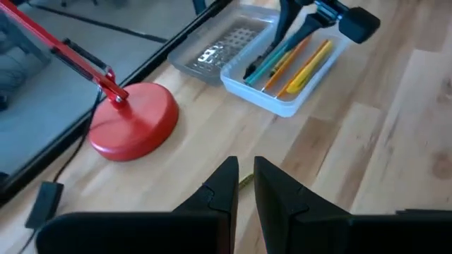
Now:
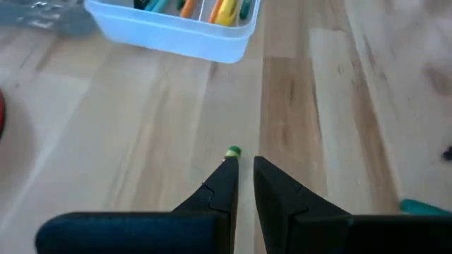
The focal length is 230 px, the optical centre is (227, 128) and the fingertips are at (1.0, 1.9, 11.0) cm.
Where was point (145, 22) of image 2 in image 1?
[243, 89]
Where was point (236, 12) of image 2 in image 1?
[303, 85]
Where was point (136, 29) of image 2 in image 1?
[239, 91]
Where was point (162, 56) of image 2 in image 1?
[251, 104]
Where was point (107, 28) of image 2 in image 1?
[227, 87]
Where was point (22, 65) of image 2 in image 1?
[188, 96]
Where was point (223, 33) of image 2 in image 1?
[279, 103]
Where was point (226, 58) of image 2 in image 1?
[282, 114]
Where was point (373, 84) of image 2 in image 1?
[378, 152]
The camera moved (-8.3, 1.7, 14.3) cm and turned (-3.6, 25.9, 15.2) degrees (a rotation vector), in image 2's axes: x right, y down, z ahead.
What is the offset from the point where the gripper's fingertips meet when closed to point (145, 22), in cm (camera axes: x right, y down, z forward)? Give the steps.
In image 1: (243, 89)
Lens distortion: small
Corrected for the turn = (243, 89) rotated by (3.6, -25.9, -15.2) degrees = (121, 82)
Parallax in y = 82 - 22 = 60 px
Pixels from centre = 82 - 128 = -46 px
Depth = (focal length · move down - pixels from centre · move ahead) / parallax = (230 · 1.7 - (-46) · 14.3) / 60 = (391 - (-657.8)) / 60 = 1048.8 / 60 = 17.5 cm
Right of the camera = (x - centre x) · depth / focal length = (145 - 227) · 17.5 / 230 = -6.2 cm
Down from the camera = (y - centre y) · depth / focal length = (22 - 128) · 17.5 / 230 = -8.1 cm
Offset = (right, down, depth) - fingertips = (-6.2, -8.1, 17.5) - (1.0, 1.9, 11.0) = (-7.2, -10.0, 6.5) cm
Is that point where the fingertips would close? no
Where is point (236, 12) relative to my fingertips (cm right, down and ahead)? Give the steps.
In image 1: (303, 85)
Lens distortion: small
Corrected for the turn = (303, 85) rotated by (3.6, -25.9, -15.2) degrees = (182, 67)
Parallax in y = 67 - 12 = 55 px
Pixels from centre = 67 - 128 = -61 px
Depth = (focal length · move down - pixels from centre · move ahead) / parallax = (230 · 1.7 - (-61) · 14.3) / 55 = (391 - (-872.3)) / 55 = 1263.3 / 55 = 23.0 cm
Right of the camera ≈ 1.0 cm
Down from the camera ≈ -11.8 cm
Offset = (right, down, depth) - fingertips = (1.0, -11.8, 23.0) - (1.0, 1.9, 11.0) = (0.0, -13.7, 12.0) cm
Is that point where the fingertips would close? no
